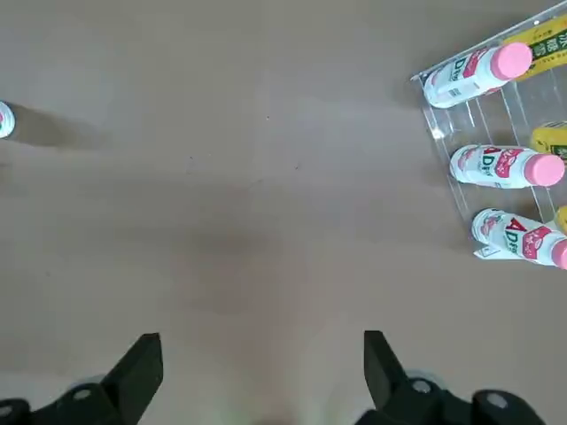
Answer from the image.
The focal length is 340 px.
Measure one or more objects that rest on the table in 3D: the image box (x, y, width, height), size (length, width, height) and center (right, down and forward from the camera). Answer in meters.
white round container: [423, 42, 109, 66]; [0.056, 0.055, 0.201]; [0.257, -0.194, 0.496] m

